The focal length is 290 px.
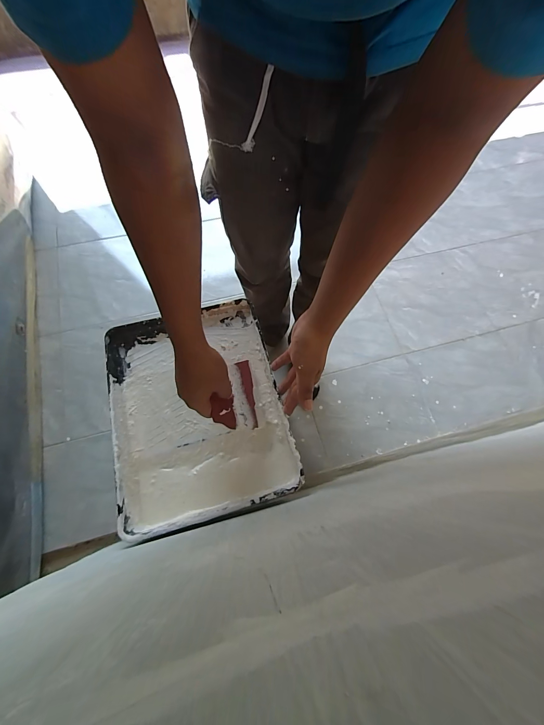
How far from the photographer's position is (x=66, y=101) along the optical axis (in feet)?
5.190

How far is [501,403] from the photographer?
3.350 ft

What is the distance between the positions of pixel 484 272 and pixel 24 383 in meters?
1.696

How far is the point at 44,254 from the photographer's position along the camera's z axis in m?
1.131

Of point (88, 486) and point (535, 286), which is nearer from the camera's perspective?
point (88, 486)

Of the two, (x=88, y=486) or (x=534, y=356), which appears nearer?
(x=88, y=486)

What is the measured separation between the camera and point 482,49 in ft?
0.649

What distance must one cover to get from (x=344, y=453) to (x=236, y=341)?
58.9cm

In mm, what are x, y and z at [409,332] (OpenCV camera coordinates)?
(518, -115, 1104)

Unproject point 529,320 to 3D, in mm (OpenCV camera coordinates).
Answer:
(983, -160, 1121)

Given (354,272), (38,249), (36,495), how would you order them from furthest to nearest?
(38,249) → (36,495) → (354,272)

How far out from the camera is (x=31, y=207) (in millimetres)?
1178

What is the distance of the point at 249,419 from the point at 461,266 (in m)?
1.202

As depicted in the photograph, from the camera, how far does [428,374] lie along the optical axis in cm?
104.4

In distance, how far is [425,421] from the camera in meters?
0.988

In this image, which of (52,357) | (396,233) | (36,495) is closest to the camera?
(396,233)

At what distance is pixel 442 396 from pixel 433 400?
0.035 meters

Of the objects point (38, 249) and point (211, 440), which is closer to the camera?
point (211, 440)

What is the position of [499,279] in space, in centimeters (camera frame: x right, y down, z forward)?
(92.5, -34.0, 119.5)

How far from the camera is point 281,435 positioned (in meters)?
0.514

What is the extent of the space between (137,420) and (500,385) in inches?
46.45

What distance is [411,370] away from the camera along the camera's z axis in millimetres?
1049

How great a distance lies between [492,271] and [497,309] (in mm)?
185
